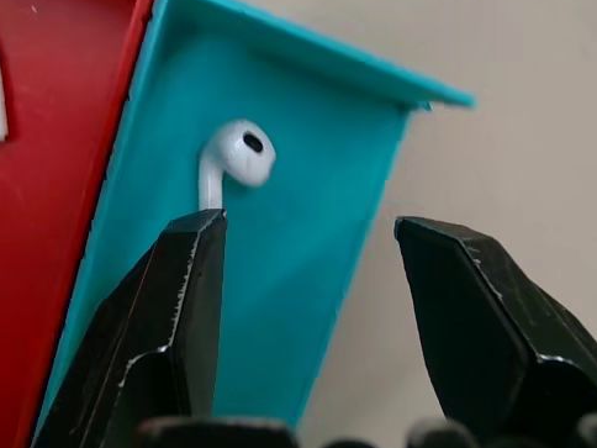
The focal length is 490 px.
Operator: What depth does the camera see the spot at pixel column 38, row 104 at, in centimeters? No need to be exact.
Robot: Depth: 11 cm.
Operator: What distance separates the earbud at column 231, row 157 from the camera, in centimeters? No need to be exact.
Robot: Roughly 12 cm from the viewpoint.
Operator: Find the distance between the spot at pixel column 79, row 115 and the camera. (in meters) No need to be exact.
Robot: 0.12 m or so.
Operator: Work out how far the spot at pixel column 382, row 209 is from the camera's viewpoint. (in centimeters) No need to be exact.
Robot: It's about 14 cm away.
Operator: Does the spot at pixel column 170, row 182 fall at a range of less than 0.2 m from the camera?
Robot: yep
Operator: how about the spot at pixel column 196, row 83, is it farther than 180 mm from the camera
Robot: nope
